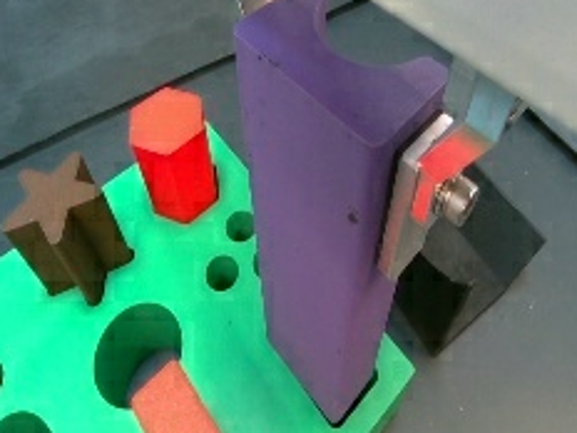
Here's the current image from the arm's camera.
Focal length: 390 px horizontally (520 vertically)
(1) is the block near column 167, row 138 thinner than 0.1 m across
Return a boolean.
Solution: True
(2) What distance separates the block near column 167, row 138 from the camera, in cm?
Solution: 24.1 cm
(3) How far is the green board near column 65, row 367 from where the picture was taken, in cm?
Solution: 23.0 cm
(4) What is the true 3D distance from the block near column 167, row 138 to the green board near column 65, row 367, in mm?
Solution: 120 mm
